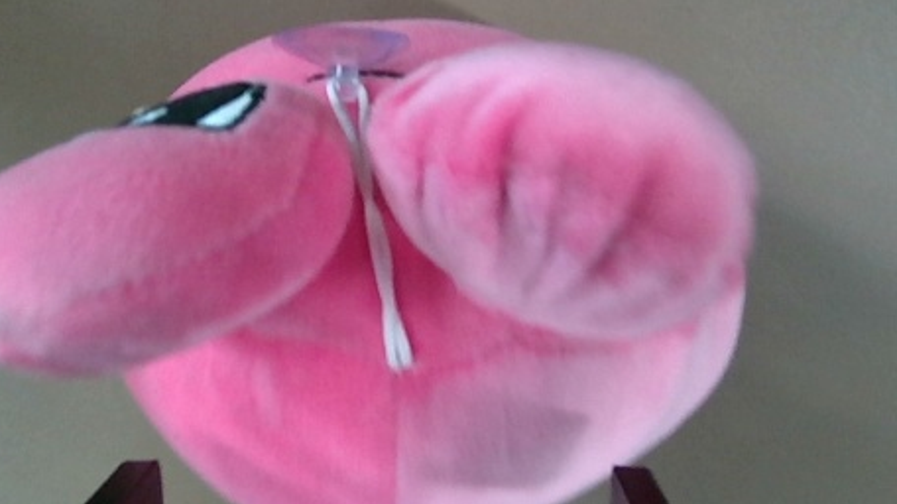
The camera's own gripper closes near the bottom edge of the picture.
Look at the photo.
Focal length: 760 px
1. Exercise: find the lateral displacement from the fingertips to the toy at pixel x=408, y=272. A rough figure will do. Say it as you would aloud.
four millimetres to the right
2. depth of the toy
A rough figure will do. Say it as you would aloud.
one hundred twenty-eight millimetres
